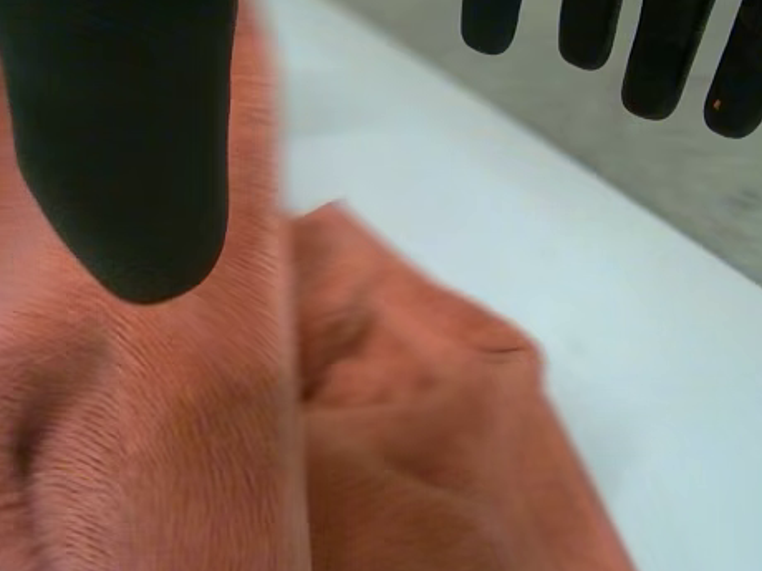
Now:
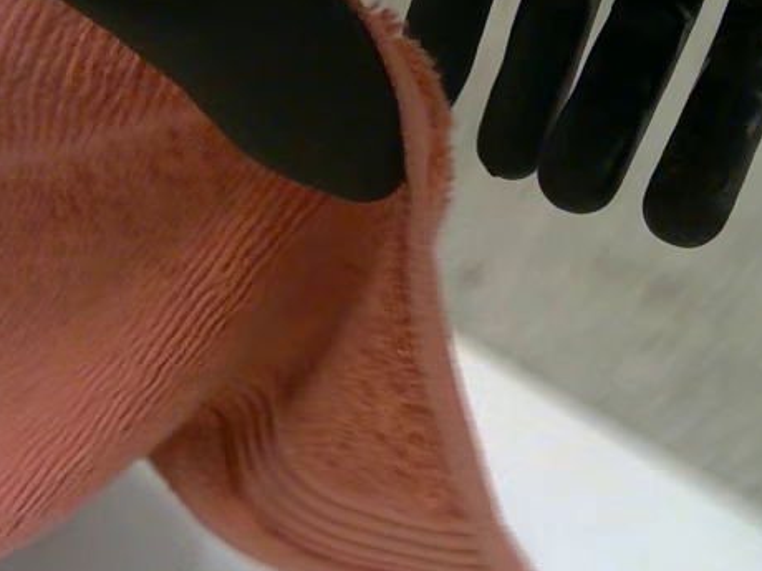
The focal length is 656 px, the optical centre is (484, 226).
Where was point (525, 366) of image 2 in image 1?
out of view
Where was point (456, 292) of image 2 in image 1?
[721, 217]
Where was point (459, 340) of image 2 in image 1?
[721, 265]
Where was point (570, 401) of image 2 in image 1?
out of view
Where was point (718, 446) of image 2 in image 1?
out of view
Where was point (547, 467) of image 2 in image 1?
out of view
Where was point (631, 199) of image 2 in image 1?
out of view
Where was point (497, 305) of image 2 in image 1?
out of view
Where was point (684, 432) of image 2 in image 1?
out of view
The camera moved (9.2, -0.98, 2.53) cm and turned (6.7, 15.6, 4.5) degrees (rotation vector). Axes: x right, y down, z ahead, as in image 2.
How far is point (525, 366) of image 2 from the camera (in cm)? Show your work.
Match in image 1: out of view, so can't triangulate
Depth by eye: about 72.0 cm
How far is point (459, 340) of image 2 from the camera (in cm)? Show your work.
Match in image 1: (721, 265)
Lens distortion: small
Corrected for the turn = (721, 265) rotated by (-6.7, -15.6, -4.5) degrees = (540, 328)
Shift in x = 540 - 459 = 81 px
Pixels from centre = 540 - 484 = 56 px
Depth = (focal length * move right - pixels from centre * move ahead) / shift = (656 * 9.2 - 56 * 2.53) / 81 = (6035.2 - 141.68) / 81 = 5893.52 / 81 = 72.8 cm
